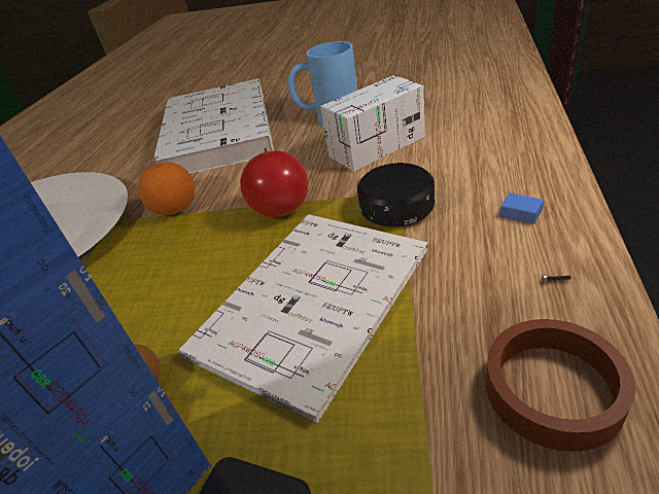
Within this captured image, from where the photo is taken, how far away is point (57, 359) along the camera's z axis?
224 mm

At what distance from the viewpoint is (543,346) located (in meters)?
0.377

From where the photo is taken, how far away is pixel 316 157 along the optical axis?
0.675m

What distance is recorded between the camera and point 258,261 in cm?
51.2

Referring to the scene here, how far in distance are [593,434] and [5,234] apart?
1.110 ft

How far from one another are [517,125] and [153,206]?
49.2 centimetres

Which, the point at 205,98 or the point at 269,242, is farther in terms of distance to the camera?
the point at 205,98

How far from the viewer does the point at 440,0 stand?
3.970ft

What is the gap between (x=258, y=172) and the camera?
0.525 metres

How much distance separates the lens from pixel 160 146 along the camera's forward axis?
708 mm

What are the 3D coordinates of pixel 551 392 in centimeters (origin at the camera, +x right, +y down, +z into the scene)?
(16.1, 10.6, 34.8)

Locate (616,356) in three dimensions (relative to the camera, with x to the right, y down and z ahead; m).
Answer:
(0.201, 0.077, 0.336)

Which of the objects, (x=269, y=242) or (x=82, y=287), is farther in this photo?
(x=269, y=242)

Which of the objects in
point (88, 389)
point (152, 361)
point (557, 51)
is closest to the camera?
point (88, 389)

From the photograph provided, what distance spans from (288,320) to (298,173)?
183 mm

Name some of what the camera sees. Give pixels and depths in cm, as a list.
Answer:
- box (374, 121): 60.9 cm
- book (306, 313): 43.0 cm
- can (396, 195): 50.7 cm

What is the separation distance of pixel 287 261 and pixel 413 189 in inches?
6.04

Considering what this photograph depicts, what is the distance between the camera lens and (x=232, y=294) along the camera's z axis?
1.523ft
